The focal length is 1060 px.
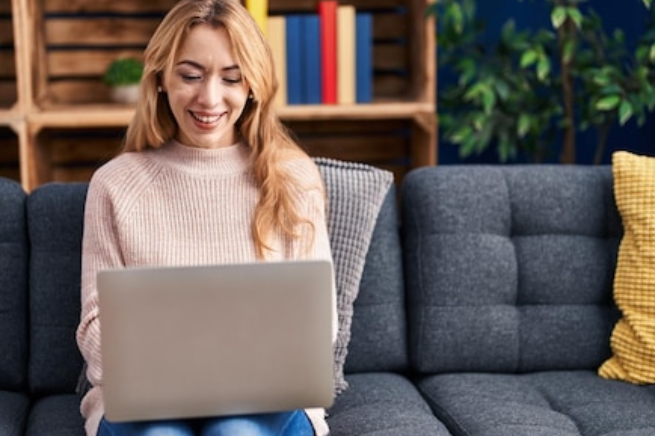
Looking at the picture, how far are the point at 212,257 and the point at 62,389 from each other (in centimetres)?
43

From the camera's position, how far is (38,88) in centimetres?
303

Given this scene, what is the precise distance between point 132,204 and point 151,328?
434 millimetres

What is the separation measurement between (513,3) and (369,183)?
5.21ft

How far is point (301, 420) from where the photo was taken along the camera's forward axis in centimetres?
159

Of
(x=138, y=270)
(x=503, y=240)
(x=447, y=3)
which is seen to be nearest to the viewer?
(x=138, y=270)

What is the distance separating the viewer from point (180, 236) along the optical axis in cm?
172

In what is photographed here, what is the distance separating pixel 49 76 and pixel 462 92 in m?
1.24

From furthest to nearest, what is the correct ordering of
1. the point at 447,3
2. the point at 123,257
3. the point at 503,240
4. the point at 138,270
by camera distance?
the point at 447,3 → the point at 503,240 → the point at 123,257 → the point at 138,270

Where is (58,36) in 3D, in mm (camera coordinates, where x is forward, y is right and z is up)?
(3184, -813, 547)

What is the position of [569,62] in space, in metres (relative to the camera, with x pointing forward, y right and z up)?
(2.95, 0.66, 0.43)

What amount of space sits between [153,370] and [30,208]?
2.28 feet

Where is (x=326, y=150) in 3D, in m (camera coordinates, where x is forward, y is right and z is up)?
(3.42, 0.00, 0.22)

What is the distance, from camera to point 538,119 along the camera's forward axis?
2937 millimetres

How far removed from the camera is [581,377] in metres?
1.96

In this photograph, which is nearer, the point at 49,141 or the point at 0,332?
the point at 0,332

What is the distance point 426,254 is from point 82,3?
5.43 feet

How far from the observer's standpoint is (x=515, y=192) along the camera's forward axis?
2.04m

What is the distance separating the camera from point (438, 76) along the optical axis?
336cm

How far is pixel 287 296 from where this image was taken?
136 cm

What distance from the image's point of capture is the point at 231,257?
5.62ft

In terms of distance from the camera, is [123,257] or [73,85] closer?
[123,257]

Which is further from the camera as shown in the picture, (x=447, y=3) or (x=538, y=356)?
(x=447, y=3)
